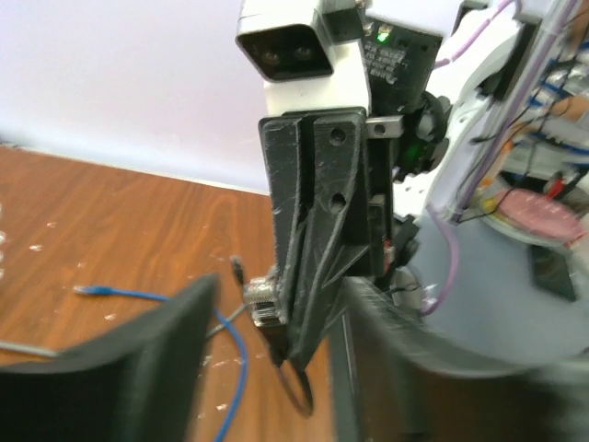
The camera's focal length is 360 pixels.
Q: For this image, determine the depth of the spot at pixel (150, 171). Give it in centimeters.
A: Around 76.2 cm.
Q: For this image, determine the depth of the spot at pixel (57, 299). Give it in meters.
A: Around 0.456 m.
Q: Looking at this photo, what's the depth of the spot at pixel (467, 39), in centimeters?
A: Around 39.8 cm.
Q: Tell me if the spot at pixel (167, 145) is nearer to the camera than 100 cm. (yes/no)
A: Yes.
